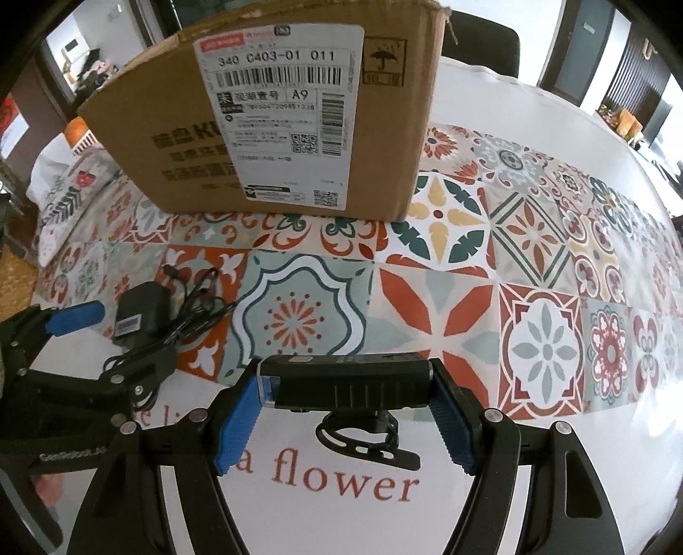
[request] Which has more distance from the camera: the box located at [273, 127] or pixel [250, 181]? Reply in plain English.
[reply] It would be pixel [250, 181].
[request] Depth reading at the bike light located at [345, 384]? Reply in plain English.
[reply] Somewhere near 3.9 inches.
[request] Camera distance of pixel [253, 343]? Reply in plain English.
[reply] Its depth is about 6.5 inches.
[request] ok so pixel [508, 106] and pixel [299, 433], which one is further away from the camera in this shot
Reply in plain English.
[reply] I'd go with pixel [508, 106].
